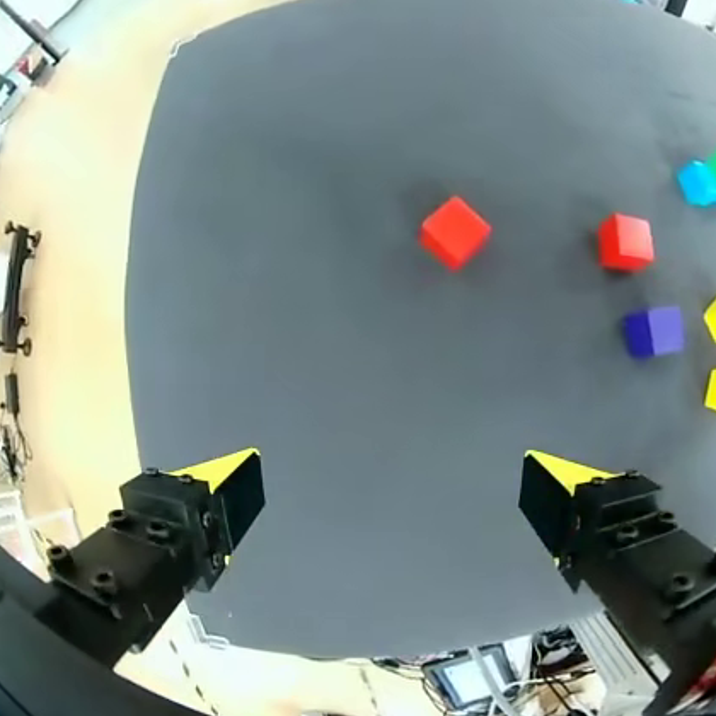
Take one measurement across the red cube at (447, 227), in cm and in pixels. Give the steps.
True span: about 3.7 cm
Opposite edges: (432, 212), (475, 255)
Apparent span = sqrt((475 - 432)^2 + (255 - 212)^2) = 61 px
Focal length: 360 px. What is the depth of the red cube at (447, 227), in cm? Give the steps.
Distance = focal length * true span / apparent span = 360 * 3.7 / 61 = 21.8 cm
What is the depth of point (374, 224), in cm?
23.9
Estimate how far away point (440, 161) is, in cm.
24.3
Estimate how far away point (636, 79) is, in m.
0.245
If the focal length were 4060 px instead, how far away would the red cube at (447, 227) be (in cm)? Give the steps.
Distance = focal length * true span / apparent span = 4060 * 3.7 / 61 = 246.3 cm
